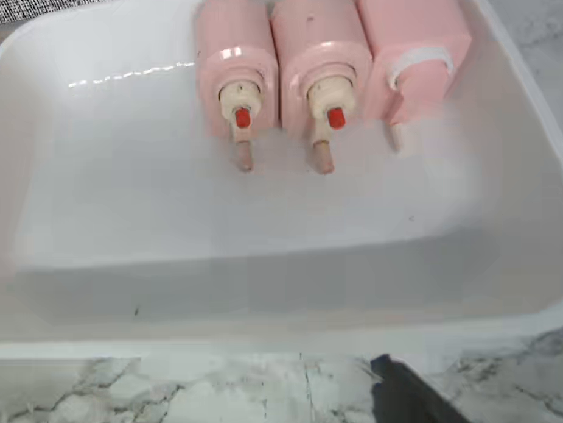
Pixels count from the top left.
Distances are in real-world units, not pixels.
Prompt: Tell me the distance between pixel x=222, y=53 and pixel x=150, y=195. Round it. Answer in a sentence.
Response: The actual distance between pixel x=222, y=53 and pixel x=150, y=195 is close to 0.12 m.

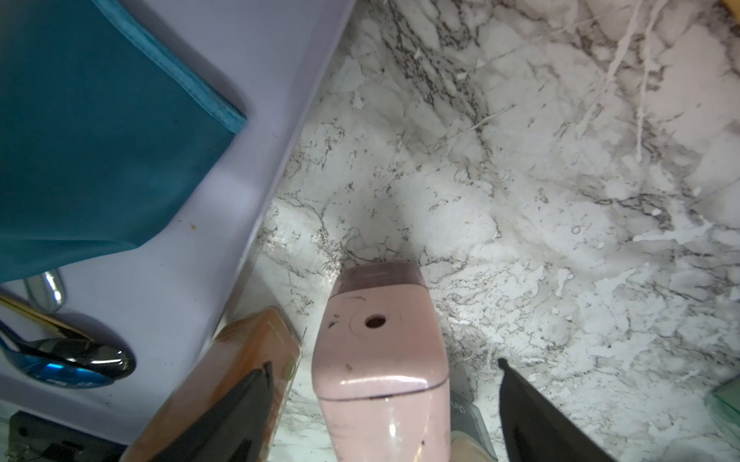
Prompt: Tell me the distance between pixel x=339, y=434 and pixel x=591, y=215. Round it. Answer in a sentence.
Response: The actual distance between pixel x=339, y=434 and pixel x=591, y=215 is close to 0.18 m.

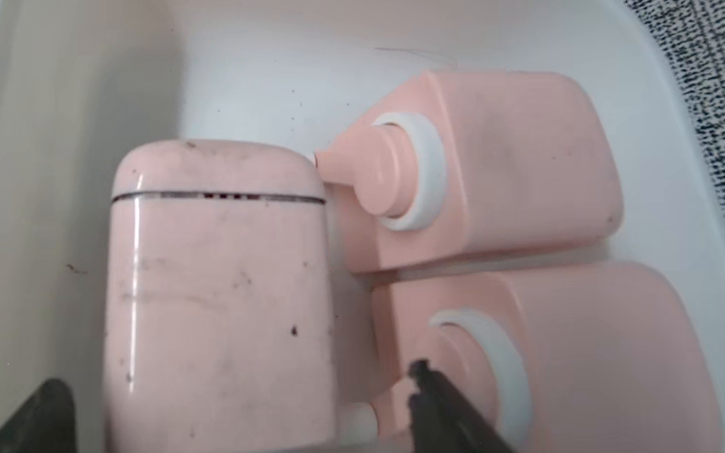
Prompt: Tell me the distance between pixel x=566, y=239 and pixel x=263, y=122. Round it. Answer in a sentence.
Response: The actual distance between pixel x=566, y=239 and pixel x=263, y=122 is close to 0.11 m.

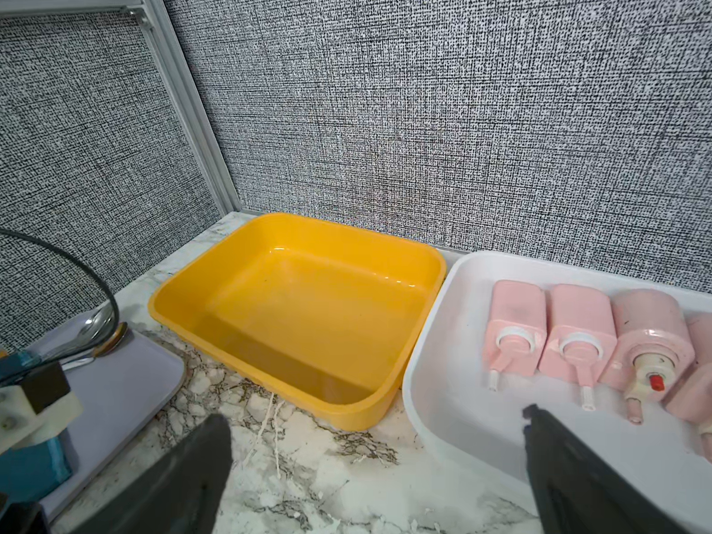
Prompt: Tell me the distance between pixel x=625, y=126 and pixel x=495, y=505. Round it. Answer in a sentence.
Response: The actual distance between pixel x=625, y=126 and pixel x=495, y=505 is close to 0.42 m.

